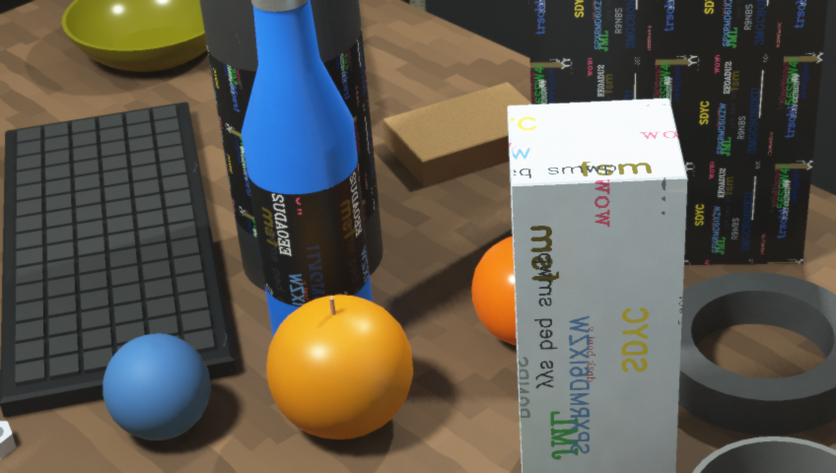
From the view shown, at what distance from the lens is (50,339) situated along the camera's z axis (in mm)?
882

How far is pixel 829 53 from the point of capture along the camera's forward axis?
123.7cm

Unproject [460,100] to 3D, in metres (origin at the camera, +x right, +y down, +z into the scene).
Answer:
(0.030, -0.094, 1.066)

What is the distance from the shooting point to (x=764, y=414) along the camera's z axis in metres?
0.795

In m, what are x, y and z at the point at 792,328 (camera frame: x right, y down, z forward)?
(0.211, 0.052, 0.870)

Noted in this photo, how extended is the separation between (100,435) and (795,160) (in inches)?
16.47

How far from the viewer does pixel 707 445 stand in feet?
2.623

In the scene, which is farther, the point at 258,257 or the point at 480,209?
the point at 480,209

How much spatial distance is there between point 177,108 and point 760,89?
434mm

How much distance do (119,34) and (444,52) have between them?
0.852 feet

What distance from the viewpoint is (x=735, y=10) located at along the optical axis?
2.718 ft

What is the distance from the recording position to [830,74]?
1246 millimetres

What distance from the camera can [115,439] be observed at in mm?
834

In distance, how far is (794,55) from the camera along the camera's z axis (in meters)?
0.842

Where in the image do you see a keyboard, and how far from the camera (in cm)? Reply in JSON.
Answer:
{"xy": [104, 253], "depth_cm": 94.9}

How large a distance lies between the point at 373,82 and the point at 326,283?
1.067 ft

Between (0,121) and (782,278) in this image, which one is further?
(0,121)

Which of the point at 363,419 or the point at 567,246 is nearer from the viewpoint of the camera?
the point at 567,246
